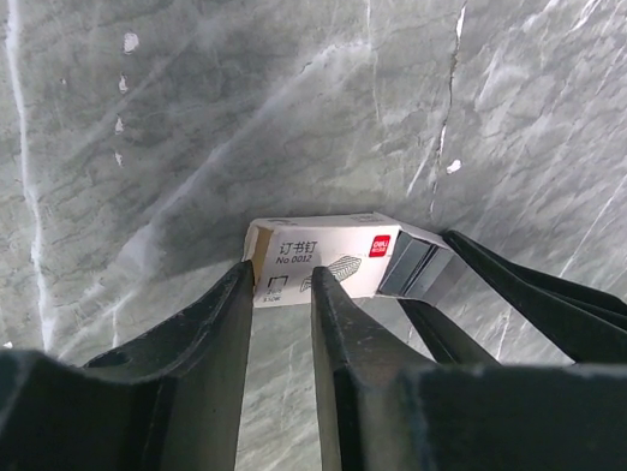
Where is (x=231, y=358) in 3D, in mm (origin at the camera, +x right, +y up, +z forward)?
(-20, -29, 112)

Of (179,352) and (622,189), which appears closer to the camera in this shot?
(179,352)

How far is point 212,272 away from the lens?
0.158 meters

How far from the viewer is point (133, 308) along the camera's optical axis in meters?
0.150

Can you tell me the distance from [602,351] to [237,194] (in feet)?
0.402

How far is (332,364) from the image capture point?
0.248 feet

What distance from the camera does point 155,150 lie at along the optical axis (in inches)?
4.87

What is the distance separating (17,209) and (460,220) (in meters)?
0.168

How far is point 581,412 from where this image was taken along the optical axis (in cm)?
3.2

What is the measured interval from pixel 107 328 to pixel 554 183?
20.7 centimetres

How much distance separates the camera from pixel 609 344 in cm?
14.7

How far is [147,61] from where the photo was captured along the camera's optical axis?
11.0 cm

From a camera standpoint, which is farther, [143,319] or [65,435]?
[143,319]

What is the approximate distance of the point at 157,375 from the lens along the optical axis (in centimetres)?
6.1

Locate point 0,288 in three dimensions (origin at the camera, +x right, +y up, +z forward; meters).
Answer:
(-0.085, -0.015, 0.125)

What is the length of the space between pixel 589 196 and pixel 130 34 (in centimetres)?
24.4

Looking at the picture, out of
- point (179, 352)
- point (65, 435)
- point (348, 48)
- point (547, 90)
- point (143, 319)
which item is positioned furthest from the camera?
point (547, 90)

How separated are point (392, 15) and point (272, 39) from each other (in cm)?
3.8

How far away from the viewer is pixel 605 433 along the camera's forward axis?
3.2 cm

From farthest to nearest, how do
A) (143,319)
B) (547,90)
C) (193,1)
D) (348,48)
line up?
(547,90), (143,319), (348,48), (193,1)

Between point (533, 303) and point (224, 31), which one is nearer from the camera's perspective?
point (224, 31)

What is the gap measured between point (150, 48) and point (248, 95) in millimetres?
29

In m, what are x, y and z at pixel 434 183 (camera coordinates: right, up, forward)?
(0.048, 0.021, 0.187)
